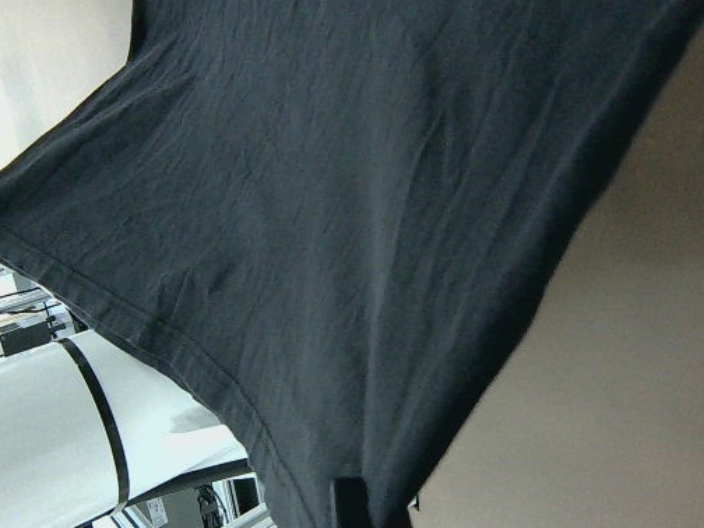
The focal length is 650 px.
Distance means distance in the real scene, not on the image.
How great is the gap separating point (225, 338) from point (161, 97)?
0.188 meters

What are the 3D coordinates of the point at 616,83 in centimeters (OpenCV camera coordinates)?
(8.8, -6.0, 22.2)

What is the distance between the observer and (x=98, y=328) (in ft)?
1.206

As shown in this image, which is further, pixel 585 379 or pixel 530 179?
pixel 585 379

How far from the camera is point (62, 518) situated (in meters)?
0.356

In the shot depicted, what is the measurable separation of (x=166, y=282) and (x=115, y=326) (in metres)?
0.050

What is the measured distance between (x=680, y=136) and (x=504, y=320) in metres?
0.085

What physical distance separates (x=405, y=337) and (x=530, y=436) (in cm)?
8.9

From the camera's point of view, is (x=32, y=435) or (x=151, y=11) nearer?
(x=32, y=435)

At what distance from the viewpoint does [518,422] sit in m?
0.323

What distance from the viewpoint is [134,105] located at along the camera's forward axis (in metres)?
0.448

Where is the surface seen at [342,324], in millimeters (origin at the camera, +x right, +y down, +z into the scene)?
(-4, 28, 299)

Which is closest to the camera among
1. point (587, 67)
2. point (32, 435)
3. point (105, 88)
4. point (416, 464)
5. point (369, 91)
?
point (416, 464)

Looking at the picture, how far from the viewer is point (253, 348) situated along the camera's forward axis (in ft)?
1.077

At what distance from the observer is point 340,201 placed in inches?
12.85

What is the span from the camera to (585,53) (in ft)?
0.746

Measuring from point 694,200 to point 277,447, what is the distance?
193mm

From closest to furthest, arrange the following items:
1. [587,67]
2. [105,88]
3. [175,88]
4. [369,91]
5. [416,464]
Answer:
[416,464] → [587,67] → [369,91] → [175,88] → [105,88]

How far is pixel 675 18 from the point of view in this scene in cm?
20.8

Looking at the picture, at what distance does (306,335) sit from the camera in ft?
1.062

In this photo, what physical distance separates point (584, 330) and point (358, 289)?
0.338 feet

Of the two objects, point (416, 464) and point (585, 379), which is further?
point (585, 379)

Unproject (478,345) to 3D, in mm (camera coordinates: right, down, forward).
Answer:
(44, 29, 229)
